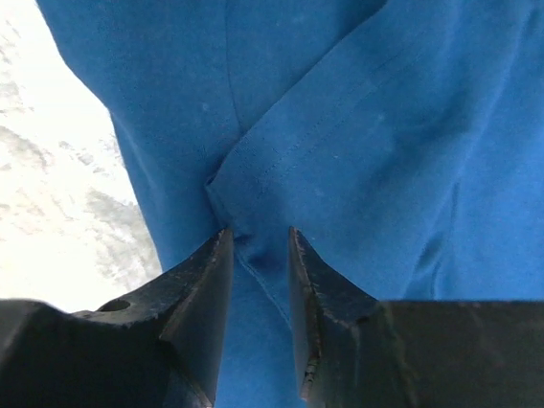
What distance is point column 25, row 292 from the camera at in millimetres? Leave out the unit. 169
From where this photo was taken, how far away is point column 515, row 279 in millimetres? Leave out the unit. 204
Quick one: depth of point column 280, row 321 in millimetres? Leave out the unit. 173
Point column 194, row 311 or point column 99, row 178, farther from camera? point column 99, row 178
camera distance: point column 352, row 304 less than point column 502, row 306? no
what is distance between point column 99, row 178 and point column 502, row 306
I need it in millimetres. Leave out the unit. 159
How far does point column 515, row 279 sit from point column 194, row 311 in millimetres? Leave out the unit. 194
